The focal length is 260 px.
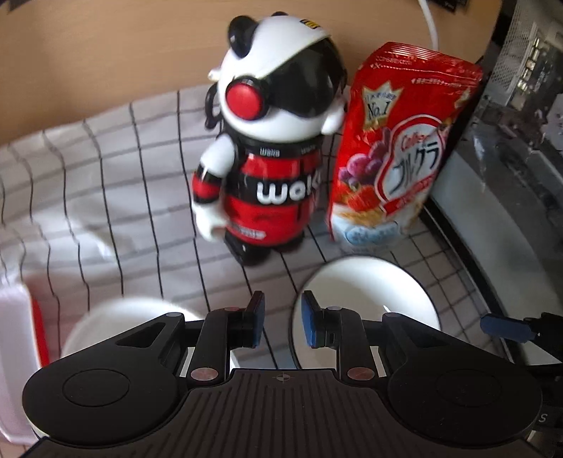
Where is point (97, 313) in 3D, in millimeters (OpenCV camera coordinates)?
(-140, 63, 159)

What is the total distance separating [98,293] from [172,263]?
0.100 m

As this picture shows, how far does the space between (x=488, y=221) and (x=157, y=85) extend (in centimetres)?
40.9

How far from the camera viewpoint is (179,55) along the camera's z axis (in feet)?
0.633

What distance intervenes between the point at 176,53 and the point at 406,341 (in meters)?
0.265

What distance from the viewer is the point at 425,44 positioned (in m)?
0.240

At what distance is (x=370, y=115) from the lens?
0.170 m

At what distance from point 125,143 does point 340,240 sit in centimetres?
26.2

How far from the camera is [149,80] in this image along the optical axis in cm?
19.9

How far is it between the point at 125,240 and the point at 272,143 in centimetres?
19.0

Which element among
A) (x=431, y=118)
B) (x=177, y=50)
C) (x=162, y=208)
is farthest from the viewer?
(x=162, y=208)

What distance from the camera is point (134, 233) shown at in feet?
0.838

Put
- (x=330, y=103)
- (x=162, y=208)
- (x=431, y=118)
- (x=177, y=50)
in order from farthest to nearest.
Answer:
(x=162, y=208) > (x=431, y=118) > (x=177, y=50) > (x=330, y=103)

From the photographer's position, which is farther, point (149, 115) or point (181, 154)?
point (181, 154)

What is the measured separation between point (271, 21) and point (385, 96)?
0.095 meters

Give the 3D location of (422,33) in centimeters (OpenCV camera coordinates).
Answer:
(17.3, -24.3, 22.7)

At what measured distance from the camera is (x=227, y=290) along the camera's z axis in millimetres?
276

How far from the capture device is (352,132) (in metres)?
0.172

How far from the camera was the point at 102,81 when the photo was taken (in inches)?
6.97

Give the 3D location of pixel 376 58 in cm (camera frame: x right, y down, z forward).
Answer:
(5.9, -10.6, 13.2)

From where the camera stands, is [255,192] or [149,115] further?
[149,115]

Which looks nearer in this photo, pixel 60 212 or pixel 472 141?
pixel 60 212

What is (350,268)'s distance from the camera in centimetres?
23.1
